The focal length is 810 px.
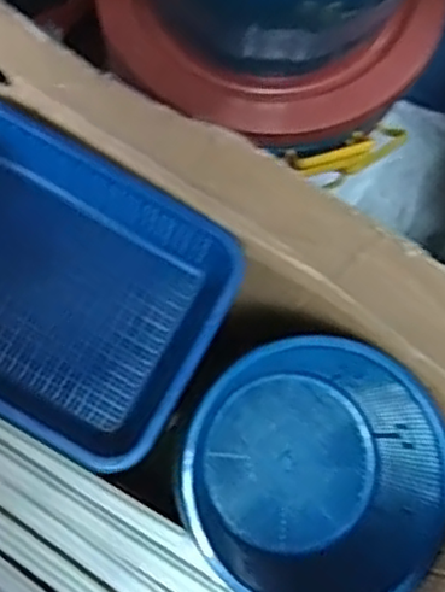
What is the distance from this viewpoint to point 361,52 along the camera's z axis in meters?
0.868

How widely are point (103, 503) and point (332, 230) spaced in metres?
0.417

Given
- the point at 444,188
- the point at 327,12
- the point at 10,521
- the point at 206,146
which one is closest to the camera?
the point at 206,146

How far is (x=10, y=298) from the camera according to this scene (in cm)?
84.6

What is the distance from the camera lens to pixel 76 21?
97.8 cm

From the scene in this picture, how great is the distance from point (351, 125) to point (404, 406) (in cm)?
30.0

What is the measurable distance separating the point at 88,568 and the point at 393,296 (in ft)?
1.427

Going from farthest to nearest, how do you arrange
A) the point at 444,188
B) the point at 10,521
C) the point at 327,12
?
the point at 444,188 → the point at 10,521 → the point at 327,12

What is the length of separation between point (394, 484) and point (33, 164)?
1.662ft

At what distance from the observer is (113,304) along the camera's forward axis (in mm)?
854

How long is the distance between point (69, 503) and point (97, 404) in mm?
113

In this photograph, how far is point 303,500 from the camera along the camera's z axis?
0.911 metres

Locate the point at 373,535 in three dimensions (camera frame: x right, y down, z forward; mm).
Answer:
(150, 240, 853)

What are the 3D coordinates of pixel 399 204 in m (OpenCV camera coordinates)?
(0.276, -0.145, 1.288)

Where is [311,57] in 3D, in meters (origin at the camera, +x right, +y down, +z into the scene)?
(0.090, -0.241, 0.811)

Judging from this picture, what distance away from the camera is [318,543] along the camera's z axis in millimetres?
897

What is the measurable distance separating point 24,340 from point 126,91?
0.353 meters

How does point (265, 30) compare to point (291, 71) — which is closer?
point (265, 30)

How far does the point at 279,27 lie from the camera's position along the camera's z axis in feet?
2.451

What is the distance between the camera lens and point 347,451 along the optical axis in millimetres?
918

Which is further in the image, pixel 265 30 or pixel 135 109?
pixel 265 30

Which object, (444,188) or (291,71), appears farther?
(444,188)

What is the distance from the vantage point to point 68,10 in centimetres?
96.7
